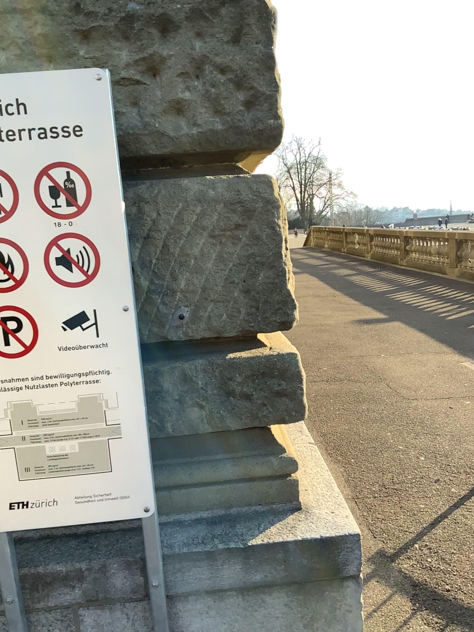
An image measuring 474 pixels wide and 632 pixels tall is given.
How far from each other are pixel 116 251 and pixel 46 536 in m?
0.76

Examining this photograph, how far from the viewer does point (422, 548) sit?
2.53 metres

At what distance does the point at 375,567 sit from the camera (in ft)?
7.89

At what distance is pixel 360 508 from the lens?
9.54 feet

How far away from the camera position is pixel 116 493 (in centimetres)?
136

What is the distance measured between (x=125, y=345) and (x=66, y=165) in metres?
0.44

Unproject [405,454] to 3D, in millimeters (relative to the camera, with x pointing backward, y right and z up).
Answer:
(-3506, 1129, -970)

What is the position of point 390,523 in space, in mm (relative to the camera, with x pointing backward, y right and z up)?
(-2744, 806, -1121)

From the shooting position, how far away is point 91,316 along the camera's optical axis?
1258 mm

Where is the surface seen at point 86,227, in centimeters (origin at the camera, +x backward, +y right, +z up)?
(-123, -35, 19)

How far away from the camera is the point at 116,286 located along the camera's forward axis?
125 centimetres

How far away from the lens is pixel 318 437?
377 cm

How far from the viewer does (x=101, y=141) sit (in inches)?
47.3

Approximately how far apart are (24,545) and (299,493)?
0.82 meters

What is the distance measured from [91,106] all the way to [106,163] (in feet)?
0.46

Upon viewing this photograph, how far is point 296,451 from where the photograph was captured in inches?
71.5
